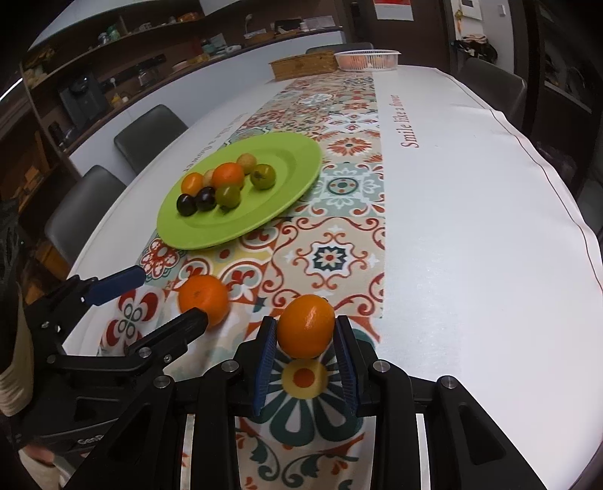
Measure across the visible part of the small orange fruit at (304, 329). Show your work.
Real span ≈ 3.6 cm
Edge pixels: (298, 359), (313, 294)
Span in the image = √((313 − 298)² + (359 − 294)²) = 67 px
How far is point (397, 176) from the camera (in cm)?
22.0
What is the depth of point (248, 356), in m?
0.085
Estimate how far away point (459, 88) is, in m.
0.413
